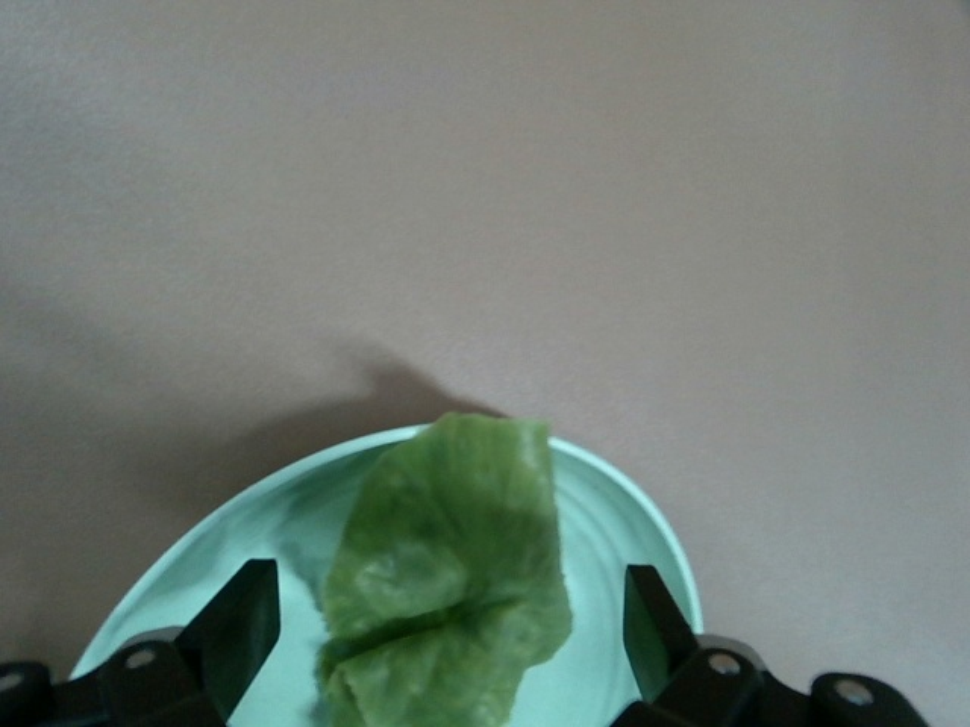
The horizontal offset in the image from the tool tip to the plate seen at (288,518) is 45 millimeters to the left.
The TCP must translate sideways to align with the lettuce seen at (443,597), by 3 millimeters to the left.
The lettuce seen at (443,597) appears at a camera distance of 166 millimeters.
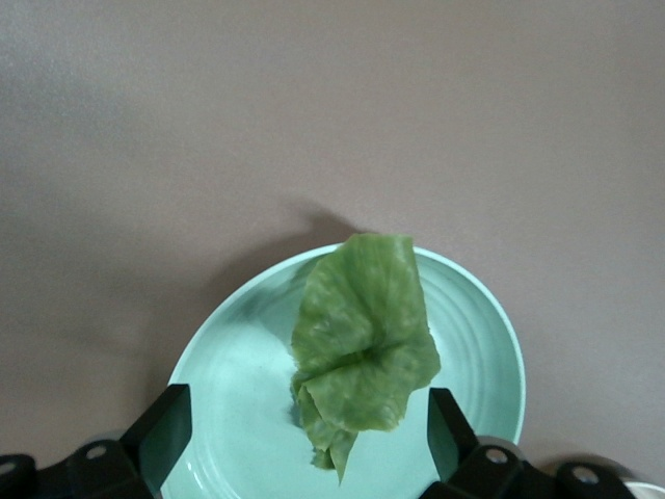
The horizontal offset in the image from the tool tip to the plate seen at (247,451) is 35 millimeters to the left.
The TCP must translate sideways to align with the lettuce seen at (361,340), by 23 millimeters to the right.
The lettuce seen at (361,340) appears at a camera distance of 198 millimeters.
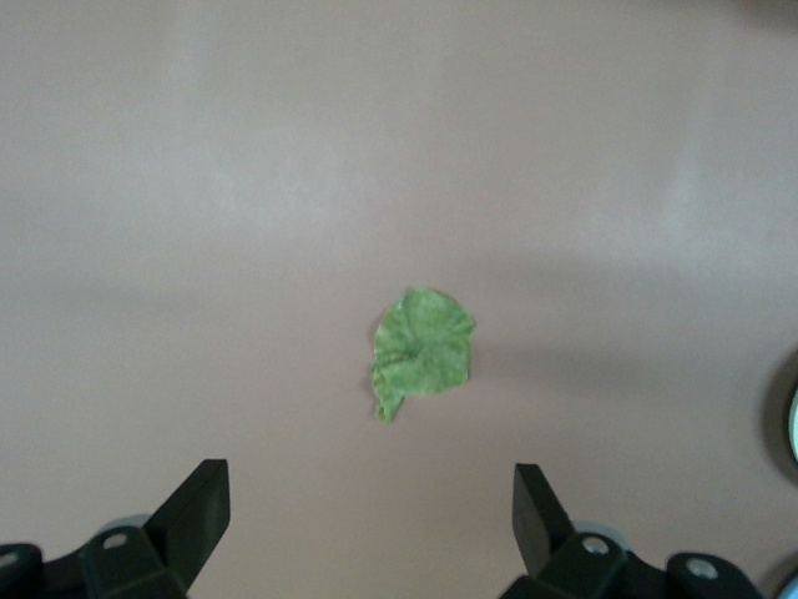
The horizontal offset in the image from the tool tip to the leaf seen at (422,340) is 29 millimeters to the right.
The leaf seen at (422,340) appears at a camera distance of 500 millimeters.
